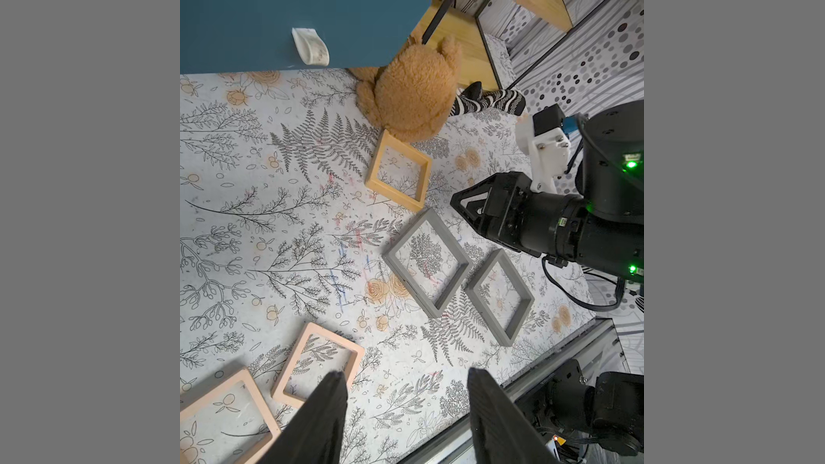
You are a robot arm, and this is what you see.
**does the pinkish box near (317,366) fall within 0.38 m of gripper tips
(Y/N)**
Y

